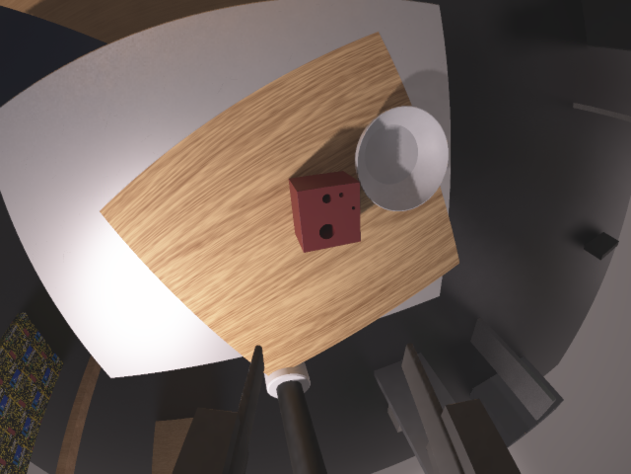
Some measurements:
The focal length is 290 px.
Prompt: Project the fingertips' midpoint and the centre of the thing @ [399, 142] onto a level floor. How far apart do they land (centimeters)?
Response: 17.5

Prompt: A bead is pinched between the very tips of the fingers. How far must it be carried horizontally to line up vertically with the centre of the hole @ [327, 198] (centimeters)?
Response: 6.1

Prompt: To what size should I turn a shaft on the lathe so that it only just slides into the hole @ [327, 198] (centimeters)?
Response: 1.1

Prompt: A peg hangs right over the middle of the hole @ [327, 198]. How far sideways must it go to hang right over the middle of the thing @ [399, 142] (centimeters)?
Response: 11.8

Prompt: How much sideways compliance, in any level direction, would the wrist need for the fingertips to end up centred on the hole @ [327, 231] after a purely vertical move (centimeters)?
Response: 7.7

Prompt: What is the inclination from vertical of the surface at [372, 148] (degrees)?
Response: 89

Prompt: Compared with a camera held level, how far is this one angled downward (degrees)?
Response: 60

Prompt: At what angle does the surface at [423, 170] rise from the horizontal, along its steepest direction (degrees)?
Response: 44

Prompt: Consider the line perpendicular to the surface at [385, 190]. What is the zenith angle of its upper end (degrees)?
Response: 41

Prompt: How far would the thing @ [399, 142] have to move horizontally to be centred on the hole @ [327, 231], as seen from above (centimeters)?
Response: 13.7

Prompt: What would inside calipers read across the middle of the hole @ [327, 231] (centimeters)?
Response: 2.0

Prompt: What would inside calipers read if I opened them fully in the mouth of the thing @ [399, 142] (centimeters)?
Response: 13.8

